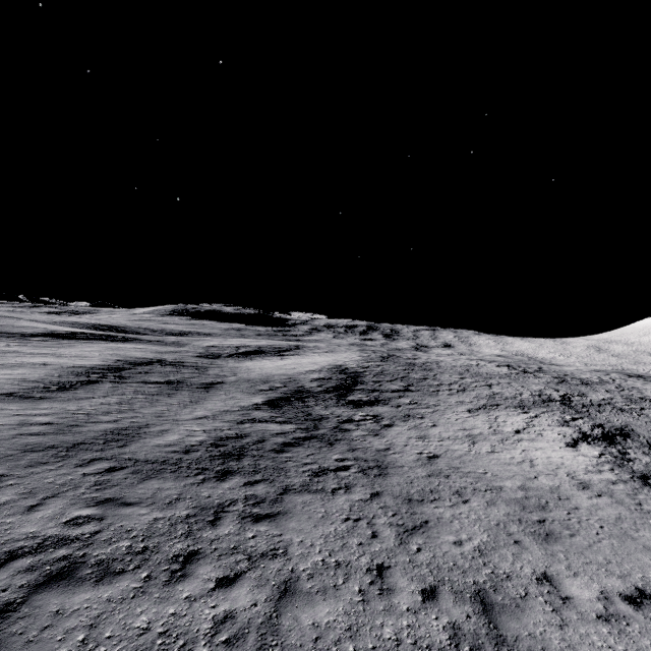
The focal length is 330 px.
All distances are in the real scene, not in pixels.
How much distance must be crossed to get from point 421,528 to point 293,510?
12.0 feet

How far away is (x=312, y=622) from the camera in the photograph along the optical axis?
569 cm

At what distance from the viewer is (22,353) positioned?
25734 millimetres

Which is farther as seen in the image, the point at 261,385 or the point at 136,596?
the point at 261,385

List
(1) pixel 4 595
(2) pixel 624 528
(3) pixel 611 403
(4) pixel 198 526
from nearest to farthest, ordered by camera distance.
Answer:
(1) pixel 4 595
(4) pixel 198 526
(2) pixel 624 528
(3) pixel 611 403

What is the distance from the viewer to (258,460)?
1234 cm

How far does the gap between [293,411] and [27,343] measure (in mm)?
29746

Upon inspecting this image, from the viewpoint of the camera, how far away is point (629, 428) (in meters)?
23.0

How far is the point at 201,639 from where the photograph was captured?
16.7ft

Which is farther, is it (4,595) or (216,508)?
(216,508)

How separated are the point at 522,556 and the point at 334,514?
5.00m

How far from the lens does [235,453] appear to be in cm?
1267

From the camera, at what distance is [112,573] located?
6066mm

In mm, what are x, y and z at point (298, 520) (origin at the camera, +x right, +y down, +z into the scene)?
(-723, 5222, 8727)

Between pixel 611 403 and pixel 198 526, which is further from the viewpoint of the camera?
pixel 611 403

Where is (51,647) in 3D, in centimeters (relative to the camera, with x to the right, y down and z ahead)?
(-390, 459, 464)

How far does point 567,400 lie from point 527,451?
54.7 ft

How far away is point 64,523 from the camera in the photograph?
7188 millimetres

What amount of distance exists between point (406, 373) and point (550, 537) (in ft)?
87.1

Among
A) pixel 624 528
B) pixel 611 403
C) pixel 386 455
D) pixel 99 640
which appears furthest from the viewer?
pixel 611 403

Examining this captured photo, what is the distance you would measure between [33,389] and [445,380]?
107 ft

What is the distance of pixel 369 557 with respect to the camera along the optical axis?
25.0ft

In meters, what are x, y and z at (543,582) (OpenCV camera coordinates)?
(5.11, 6.01, 7.62)
